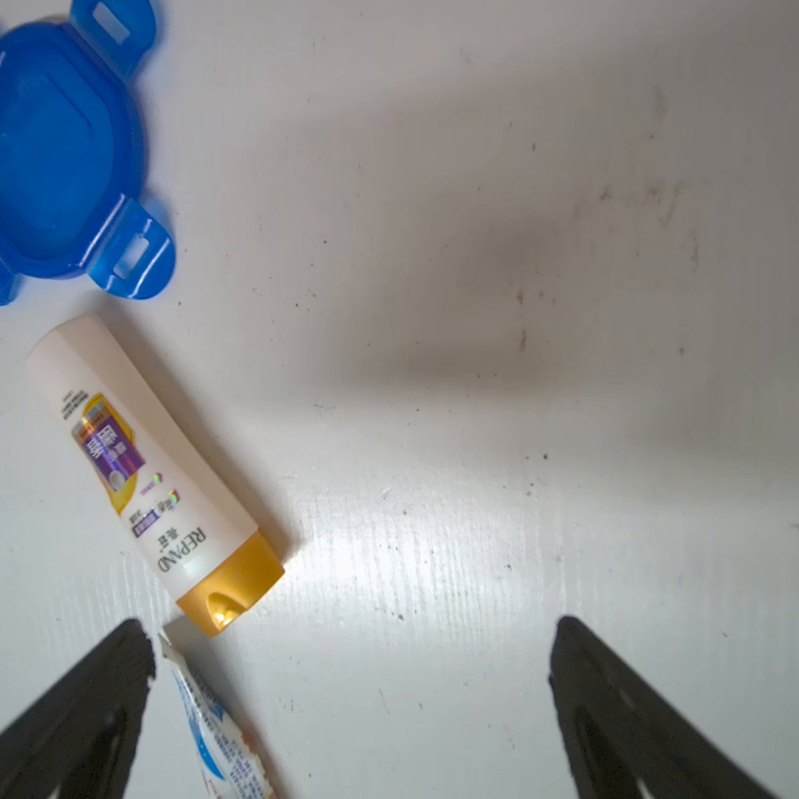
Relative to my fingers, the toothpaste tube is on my left.
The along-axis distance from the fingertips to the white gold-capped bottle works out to 0.071m.
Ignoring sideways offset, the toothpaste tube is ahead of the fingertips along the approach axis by 0.044m.
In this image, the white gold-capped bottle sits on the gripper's left.
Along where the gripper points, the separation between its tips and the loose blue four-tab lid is 0.130m.
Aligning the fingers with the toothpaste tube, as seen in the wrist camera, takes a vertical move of 0.115m down.
